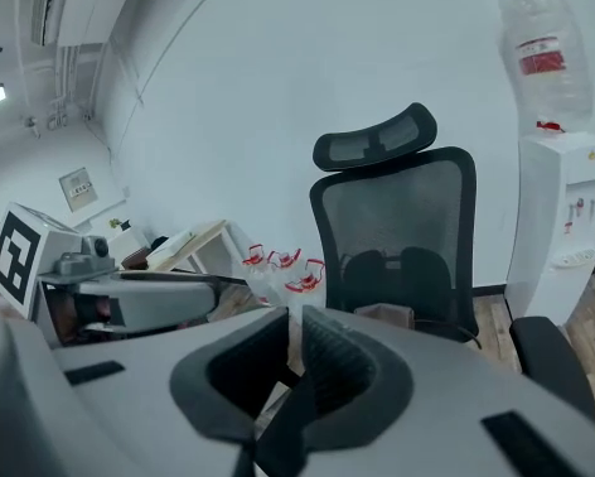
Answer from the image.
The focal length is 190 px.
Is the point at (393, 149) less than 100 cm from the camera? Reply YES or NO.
YES

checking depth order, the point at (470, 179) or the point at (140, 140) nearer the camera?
the point at (470, 179)

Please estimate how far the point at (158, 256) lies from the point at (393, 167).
approx. 132.4 cm

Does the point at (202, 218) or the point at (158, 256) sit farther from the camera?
the point at (202, 218)

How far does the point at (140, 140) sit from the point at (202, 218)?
approx. 112.1 cm

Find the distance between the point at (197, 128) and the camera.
approx. 106.5 cm

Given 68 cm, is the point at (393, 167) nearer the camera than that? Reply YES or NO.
YES

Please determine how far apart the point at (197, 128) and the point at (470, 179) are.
approx. 145.9 cm

